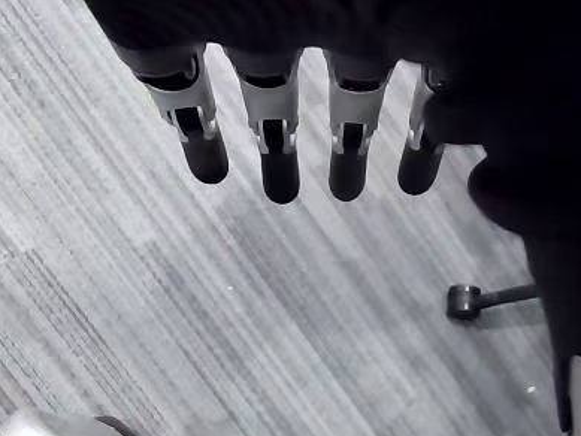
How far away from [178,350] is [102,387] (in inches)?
3.51

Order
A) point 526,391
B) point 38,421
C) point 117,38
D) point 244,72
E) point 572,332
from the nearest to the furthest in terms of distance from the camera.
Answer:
1. point 572,332
2. point 117,38
3. point 244,72
4. point 38,421
5. point 526,391

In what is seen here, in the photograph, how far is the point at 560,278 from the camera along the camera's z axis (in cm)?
5.2

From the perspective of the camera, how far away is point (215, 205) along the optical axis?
65.6cm

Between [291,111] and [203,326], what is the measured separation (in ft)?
1.61

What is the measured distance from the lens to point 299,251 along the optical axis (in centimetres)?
66.8

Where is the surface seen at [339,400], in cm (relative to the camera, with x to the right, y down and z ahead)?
(6.9, 26.0, 62.1)

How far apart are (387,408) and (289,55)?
625mm

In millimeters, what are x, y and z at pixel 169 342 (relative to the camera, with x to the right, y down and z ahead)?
(-148, 158, 590)

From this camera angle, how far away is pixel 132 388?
1.859 feet

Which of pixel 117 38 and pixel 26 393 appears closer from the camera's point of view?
pixel 117 38

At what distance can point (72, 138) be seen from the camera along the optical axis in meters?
0.64

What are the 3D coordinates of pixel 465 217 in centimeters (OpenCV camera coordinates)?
(31.2, -0.2, 77.0)

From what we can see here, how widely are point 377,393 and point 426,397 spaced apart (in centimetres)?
8.5

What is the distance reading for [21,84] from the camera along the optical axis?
64.0 cm

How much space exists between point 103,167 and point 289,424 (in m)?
0.41

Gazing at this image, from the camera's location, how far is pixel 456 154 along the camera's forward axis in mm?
805

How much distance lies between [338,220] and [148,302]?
28.8cm

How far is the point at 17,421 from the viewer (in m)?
0.31

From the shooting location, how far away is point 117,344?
57.8cm

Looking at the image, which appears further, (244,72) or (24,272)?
(24,272)

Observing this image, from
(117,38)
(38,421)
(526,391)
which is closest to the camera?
(117,38)

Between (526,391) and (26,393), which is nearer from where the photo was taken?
(26,393)
